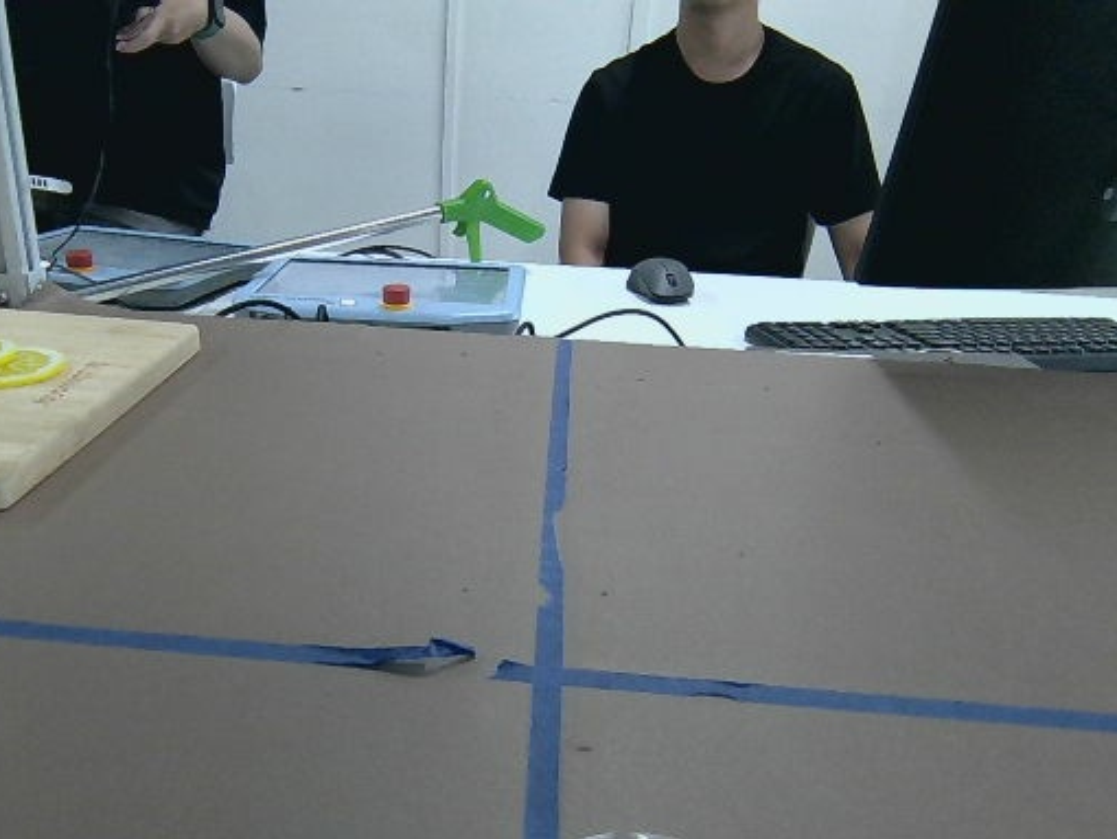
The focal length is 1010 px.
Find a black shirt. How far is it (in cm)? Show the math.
Pixel: (721, 134)
Edges: (565, 142), (869, 156)
Size in the image = sqrt((869 - 565)^2 + (156 - 142)^2) = 304 px
Real size ≈ 48.9 cm
Distance = focal length * real size / size in the image = 1010 * 48.9 / 304 = 162.5 cm
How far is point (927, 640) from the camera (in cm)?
37.8
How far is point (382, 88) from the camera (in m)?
2.41
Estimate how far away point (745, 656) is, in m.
0.36
